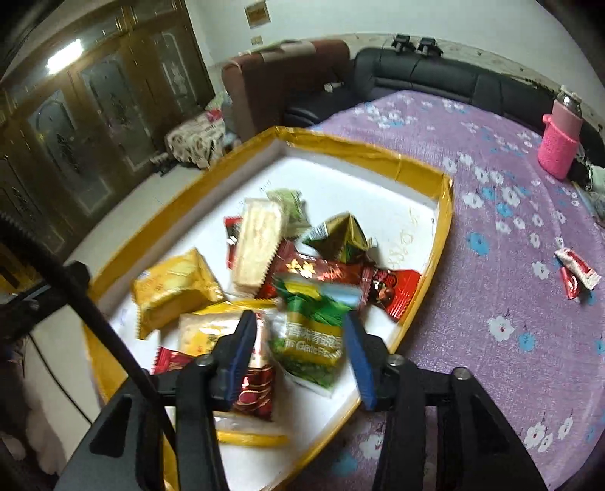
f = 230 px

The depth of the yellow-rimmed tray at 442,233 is 5.3 inches.
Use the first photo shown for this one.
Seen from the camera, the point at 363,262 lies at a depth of 6.2 inches.
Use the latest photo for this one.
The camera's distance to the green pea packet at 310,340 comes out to 4.8 inches.
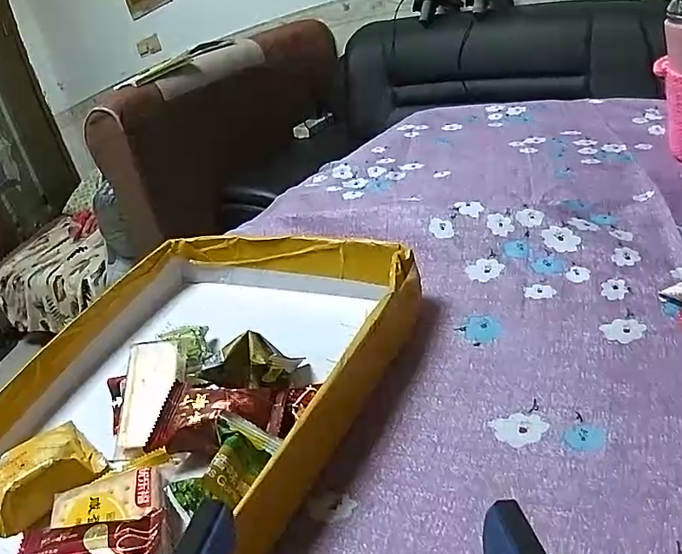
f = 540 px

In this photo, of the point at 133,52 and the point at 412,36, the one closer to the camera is the point at 412,36.
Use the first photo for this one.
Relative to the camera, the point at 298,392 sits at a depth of 4.9 inches.
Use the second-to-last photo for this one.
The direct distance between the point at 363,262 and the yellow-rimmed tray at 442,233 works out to 2.3 inches.
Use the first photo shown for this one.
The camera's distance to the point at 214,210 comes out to 9.5 inches.
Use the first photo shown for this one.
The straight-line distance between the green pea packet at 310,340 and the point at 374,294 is 2.2 inches.
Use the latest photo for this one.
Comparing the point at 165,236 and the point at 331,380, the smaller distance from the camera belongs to the point at 331,380.
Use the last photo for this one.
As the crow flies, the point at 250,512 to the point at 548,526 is 4.7 inches.
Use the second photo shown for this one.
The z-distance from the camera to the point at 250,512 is 7.4 inches.
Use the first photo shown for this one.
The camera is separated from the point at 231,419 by 4.3 inches.
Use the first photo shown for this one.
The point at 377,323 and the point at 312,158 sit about 8.0 inches from each other.
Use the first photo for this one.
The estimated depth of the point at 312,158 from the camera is 10.4 inches.
